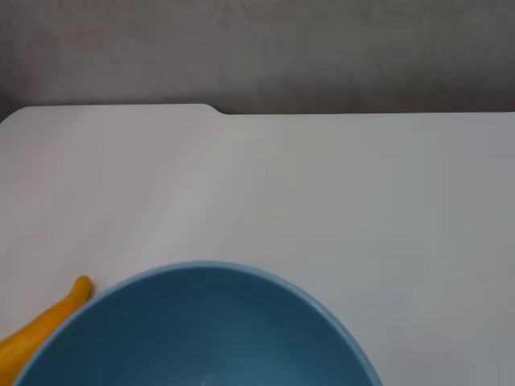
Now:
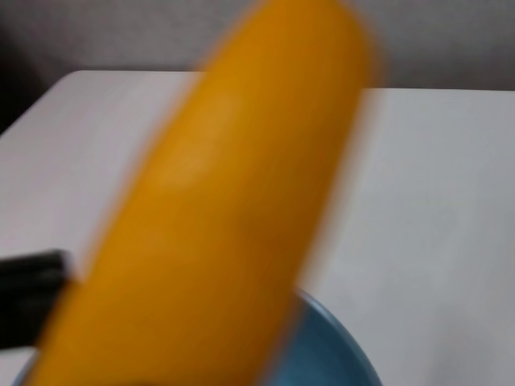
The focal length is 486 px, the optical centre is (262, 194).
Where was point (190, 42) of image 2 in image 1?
[128, 76]
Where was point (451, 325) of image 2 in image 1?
[327, 299]
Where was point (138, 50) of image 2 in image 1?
[82, 84]
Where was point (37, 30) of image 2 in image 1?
out of view
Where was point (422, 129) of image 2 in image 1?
[321, 146]
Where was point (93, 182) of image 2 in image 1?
[34, 202]
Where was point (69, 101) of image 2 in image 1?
[16, 132]
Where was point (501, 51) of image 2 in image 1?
[386, 82]
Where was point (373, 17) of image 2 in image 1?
[281, 54]
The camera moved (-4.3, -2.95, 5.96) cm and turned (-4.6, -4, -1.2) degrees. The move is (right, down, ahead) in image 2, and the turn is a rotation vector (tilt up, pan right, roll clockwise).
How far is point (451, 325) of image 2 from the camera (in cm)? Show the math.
Match in image 1: (327, 299)
Lens distortion: small
Corrected for the turn = (327, 299) rotated by (4.6, 4, 1.2) degrees = (359, 261)
Shift in x = 359 - 451 = -92 px
Pixels from centre = 359 - 262 = 97 px
Depth = (focal length × move right - pixels from centre × move ahead) / shift = (486 × (-4.3) - 97 × 5.96) / (-92) = (-2089.8 - 578.12) / (-92) = -2667.92 / (-92) = 29.0 cm
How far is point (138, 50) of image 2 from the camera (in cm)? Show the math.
Match in image 1: (82, 84)
Lens distortion: small
Corrected for the turn = (82, 84) rotated by (4.6, 4, 1.2) degrees = (119, 42)
Shift in x = 119 - 138 = -19 px
Pixels from centre = 119 - 262 = -143 px
Depth = (focal length × move right - pixels from centre × move ahead) / shift = (486 × (-4.3) - (-143) × 5.96) / (-19) = (-2089.8 - (-852.28)) / (-19) = -1237.52 / (-19) = 65.1 cm
